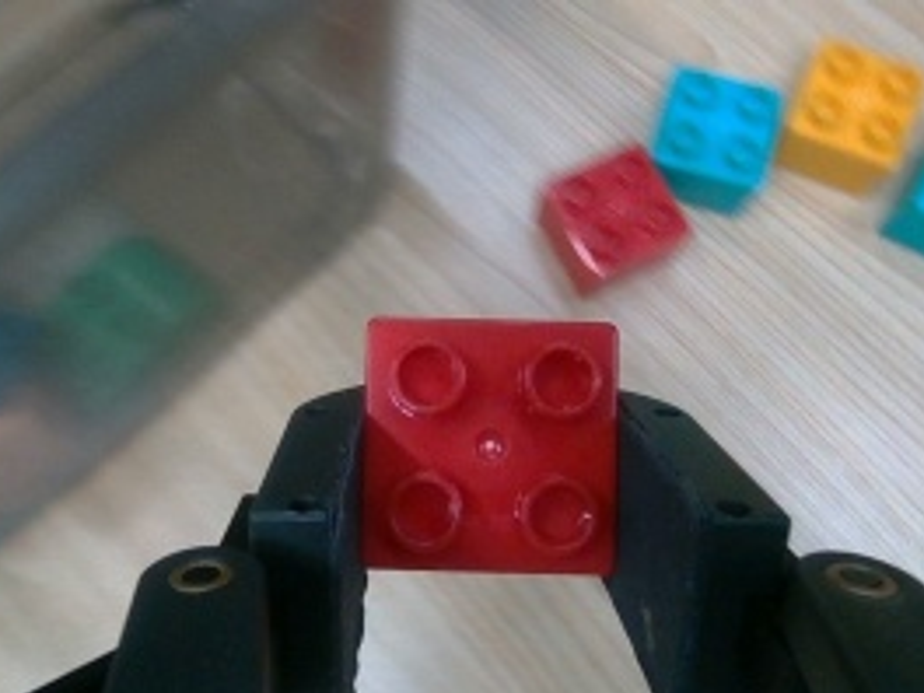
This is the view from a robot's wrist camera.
> Do you know how wide the yellow brick is (centimetres)?
3.3 centimetres
> Please report the distance between the lens and the yellow brick. [centimetres]
21.3 centimetres
